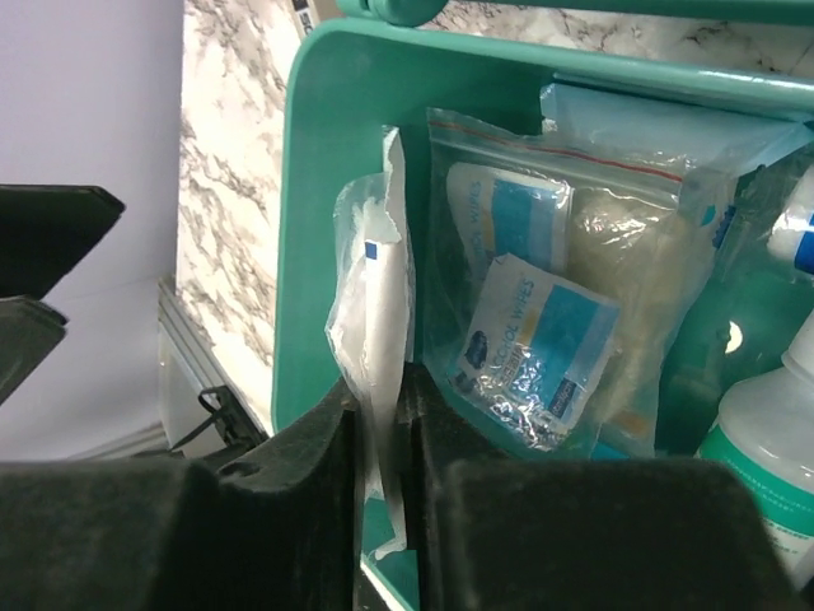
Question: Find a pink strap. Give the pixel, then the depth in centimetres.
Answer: I don't see any pink strap in this image.

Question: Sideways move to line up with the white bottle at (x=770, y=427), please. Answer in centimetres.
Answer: 11.1 centimetres to the right

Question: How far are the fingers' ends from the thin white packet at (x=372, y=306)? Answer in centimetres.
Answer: 4.3 centimetres

